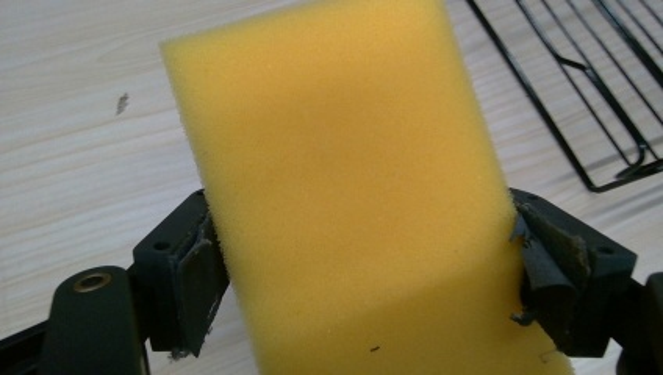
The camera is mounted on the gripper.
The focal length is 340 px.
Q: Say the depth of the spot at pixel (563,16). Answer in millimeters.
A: Roughly 268 millimeters.
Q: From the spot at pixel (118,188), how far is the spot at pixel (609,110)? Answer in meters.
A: Roughly 0.330 meters.
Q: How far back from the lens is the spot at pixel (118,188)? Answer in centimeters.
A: Roughly 19.6 centimeters.
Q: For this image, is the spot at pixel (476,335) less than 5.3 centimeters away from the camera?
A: No.
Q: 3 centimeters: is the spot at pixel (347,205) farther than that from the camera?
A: Yes.
